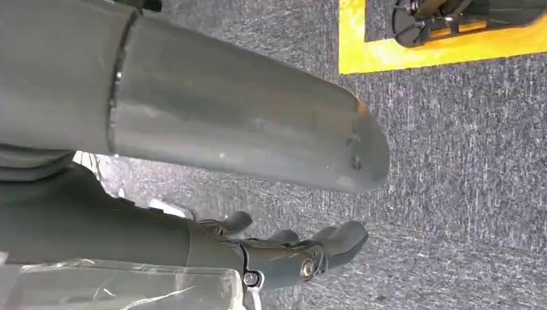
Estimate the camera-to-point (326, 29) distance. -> approx. 71 centimeters
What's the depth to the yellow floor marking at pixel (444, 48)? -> approx. 55 centimeters
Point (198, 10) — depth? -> approx. 103 centimeters
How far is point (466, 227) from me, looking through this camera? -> approx. 54 centimeters
